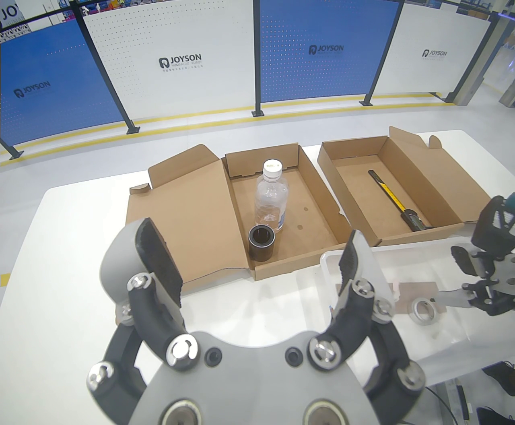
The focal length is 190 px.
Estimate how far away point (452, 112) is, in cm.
241.1
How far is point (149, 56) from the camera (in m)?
1.723
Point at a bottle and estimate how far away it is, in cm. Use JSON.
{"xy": [270, 186], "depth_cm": 32.9}
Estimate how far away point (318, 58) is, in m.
1.999
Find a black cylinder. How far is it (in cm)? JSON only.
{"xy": [262, 236], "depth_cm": 38.3}
